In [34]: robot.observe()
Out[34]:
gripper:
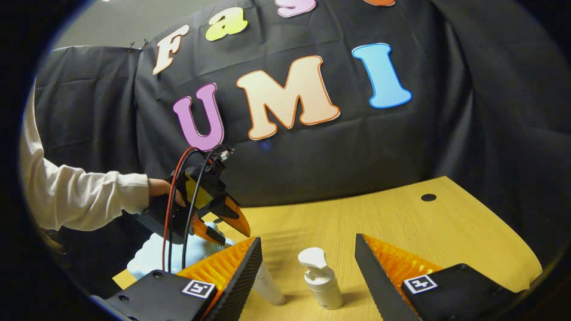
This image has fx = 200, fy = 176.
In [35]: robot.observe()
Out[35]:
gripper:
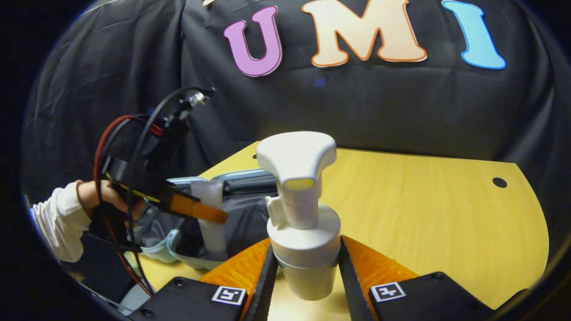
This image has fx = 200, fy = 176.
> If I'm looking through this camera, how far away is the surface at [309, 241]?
Approximately 9 centimetres.
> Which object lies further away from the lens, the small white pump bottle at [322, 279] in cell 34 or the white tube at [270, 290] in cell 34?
the white tube
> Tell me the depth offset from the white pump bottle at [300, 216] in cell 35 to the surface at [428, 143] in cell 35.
Roughly 39 centimetres farther from the camera.
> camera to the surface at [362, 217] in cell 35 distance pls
Approximately 37 centimetres.
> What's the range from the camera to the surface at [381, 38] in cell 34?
The surface at [381, 38] in cell 34 sits about 54 centimetres away.
